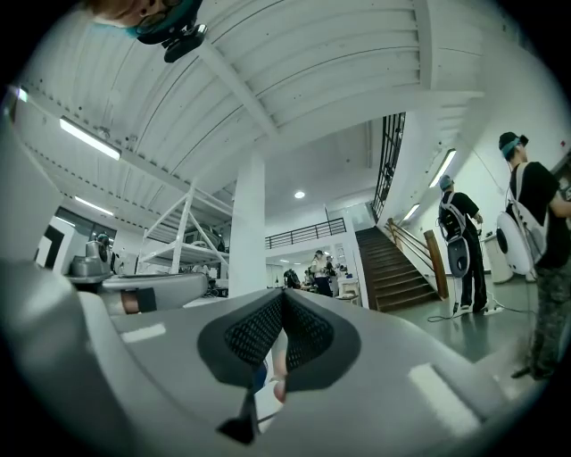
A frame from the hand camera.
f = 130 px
### how far away is the surface at (251,229) from the camera in this shot
Report lengths in feet.
4

### Who's farther from the camera here, the surface at (210,175) or the surface at (278,127)?
surface at (210,175)

### What is the distance between the camera and the surface at (288,106), in feet?
4

### What's the camera depth reading for the surface at (253,122), in feet?
5

### From the surface at (210,175), how far is the surface at (288,106), in feet?
5

### What distance separates the surface at (259,203) from the camera, in feet?
5

### Estimate depth: the surface at (233,250). Report lengths in feet.
4

